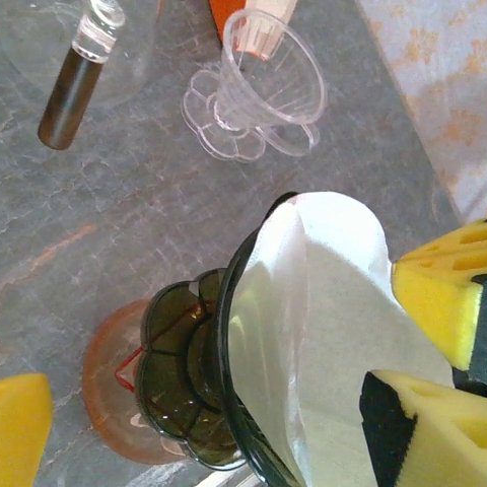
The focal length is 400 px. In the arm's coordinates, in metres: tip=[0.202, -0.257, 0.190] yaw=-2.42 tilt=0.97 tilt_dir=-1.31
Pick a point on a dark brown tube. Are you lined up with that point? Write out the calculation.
Dark brown tube: at (70, 96)
Where the gripper would land if it went straight down: (42, 399)
Error right in the picture ≈ -0.020 m, ignoring height (the point only appears right of the landing spot because of the viewpoint)
Error up in the picture ≈ 0.164 m
Picture right, in the arm's axes = (cos(yaw), sin(yaw)) = (cos(-2.42), sin(-2.42)) = (-0.751, -0.661)
Picture up, in the arm's axes = (-sin(yaw), cos(yaw)) = (0.661, -0.751)
Move = error right * picture right + error up * picture up = -0.020 * (-0.751, -0.661) + 0.164 * (0.661, -0.751) = (0.123, -0.110) m
Target = tip + move = (0.202, -0.257) + (0.123, -0.110) = (0.325, -0.367) m
Length of the move = sqrt(0.123^2 + (-0.110)^2) = 0.165 m
Lined up (within 0.02 m)? 0.165 >= 0.02, so no
